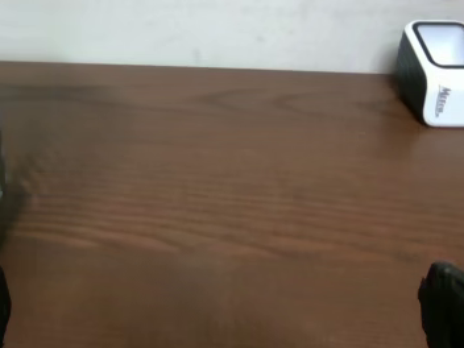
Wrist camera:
How far are the pincers' tips from the white barcode scanner?
[A] 44.3 centimetres [B] 117.6 centimetres [C] 72.2 centimetres
-> A
